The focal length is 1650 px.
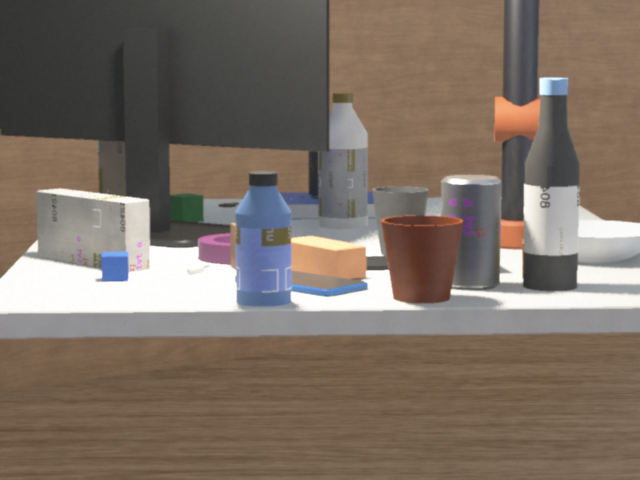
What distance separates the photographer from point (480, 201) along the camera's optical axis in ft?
5.906

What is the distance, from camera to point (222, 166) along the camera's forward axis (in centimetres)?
524.8

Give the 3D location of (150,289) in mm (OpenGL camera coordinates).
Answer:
(-187, -55, -1827)

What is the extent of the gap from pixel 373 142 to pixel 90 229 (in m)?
3.641

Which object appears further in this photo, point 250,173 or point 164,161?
point 164,161

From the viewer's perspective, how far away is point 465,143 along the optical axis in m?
5.806

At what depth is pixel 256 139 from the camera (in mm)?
2140

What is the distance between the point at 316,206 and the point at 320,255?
54.0cm

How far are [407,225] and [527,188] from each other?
174 mm

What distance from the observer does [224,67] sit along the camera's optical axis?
2.151 metres

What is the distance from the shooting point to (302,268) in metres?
1.919

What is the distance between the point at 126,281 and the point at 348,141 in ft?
1.741

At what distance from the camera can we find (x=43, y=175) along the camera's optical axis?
4.898m

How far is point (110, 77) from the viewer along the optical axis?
224.8 centimetres

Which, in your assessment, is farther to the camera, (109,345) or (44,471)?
(109,345)

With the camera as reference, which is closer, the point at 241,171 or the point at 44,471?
the point at 44,471

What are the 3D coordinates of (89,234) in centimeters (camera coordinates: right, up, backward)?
(-27.6, 0.7, -198.1)

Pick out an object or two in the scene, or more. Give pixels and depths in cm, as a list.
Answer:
- cup [421,256]: 172.3 cm
- block [329,257]: 187.6 cm
